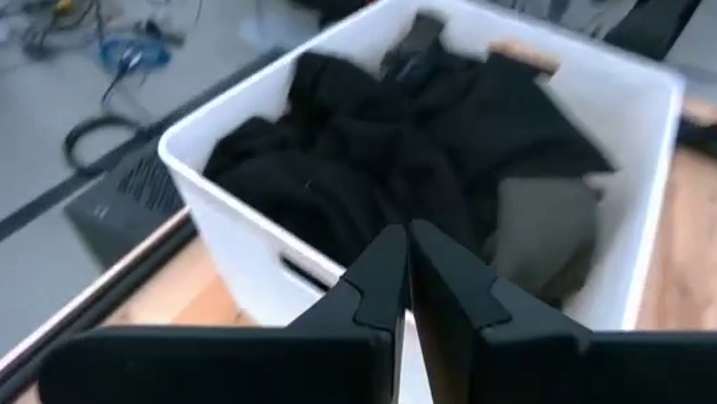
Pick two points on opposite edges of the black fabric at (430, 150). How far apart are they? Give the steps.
True size: about 29.7 cm
Endpoints: (205, 169), (584, 138)
Size in pixels = sqrt((584 - 205)^2 + (169 - 138)^2) = 380 px
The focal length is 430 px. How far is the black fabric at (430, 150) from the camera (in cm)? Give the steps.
Distance = focal length * true size / size in pixels = 430 * 29.7 / 380 = 33.6 cm
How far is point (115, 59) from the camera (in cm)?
203.3
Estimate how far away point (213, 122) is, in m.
0.336
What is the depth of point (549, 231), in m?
0.311
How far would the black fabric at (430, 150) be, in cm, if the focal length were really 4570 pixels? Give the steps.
Distance = focal length * true size / size in pixels = 4570 * 29.7 / 380 = 357.2 cm
